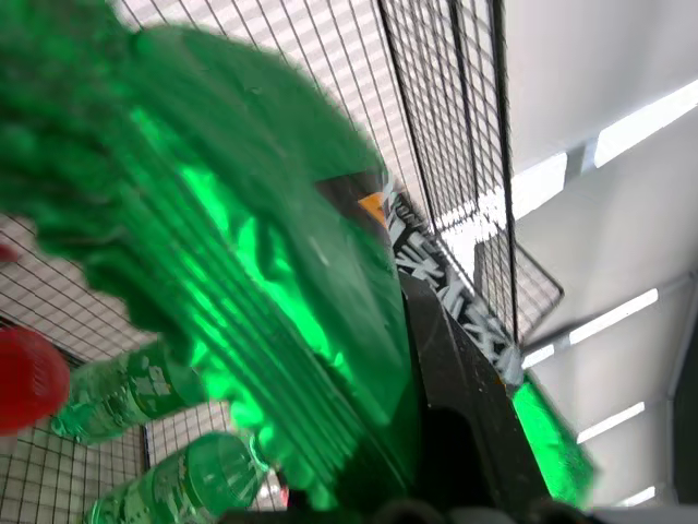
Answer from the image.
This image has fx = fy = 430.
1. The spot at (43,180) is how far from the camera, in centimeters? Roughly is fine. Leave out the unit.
7
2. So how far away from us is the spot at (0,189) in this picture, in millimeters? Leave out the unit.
70
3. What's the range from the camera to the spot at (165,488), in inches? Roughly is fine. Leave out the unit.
11
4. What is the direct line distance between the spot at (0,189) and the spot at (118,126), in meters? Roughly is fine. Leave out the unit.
0.02
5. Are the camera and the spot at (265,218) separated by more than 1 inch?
Yes
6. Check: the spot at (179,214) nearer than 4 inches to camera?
Yes
